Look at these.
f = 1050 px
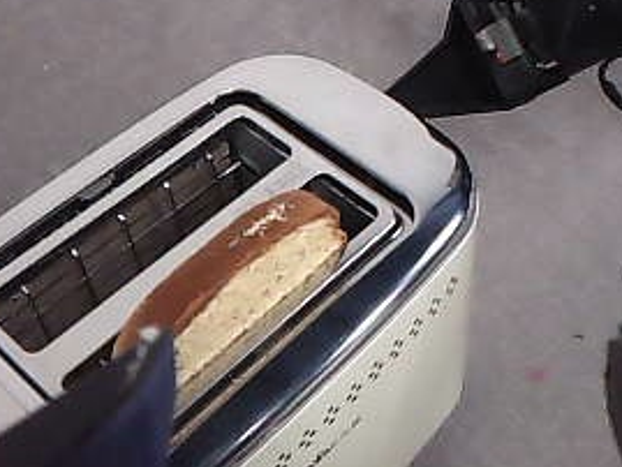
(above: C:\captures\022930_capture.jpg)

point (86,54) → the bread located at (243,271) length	0.457 m
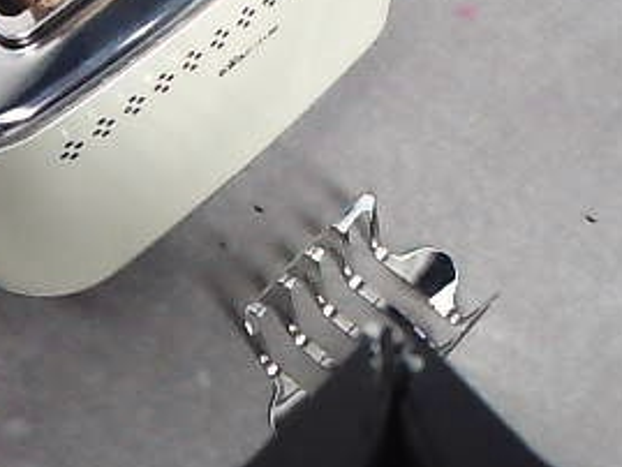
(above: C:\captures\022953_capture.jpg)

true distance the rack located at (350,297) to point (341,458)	0.409 m
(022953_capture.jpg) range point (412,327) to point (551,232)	0.087 m
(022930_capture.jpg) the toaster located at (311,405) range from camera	0.409 m
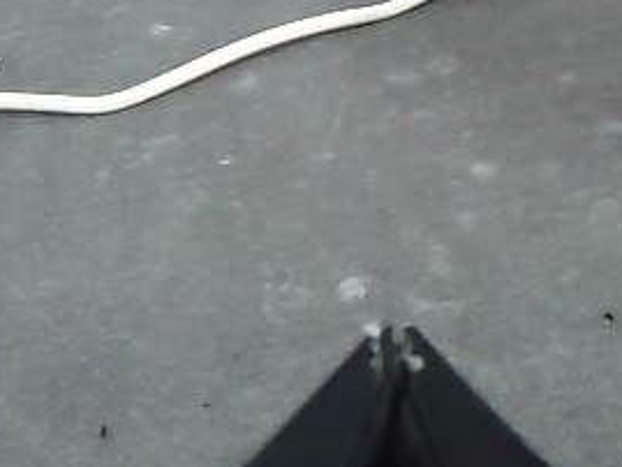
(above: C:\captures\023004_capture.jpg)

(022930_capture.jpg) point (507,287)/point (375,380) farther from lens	point (507,287)
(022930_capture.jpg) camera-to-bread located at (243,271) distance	0.380 m
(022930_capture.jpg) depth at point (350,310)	0.418 m
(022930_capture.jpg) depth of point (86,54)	0.788 m
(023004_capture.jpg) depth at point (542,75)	0.422 m
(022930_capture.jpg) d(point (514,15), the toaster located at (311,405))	0.245 m
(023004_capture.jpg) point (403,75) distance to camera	0.440 m
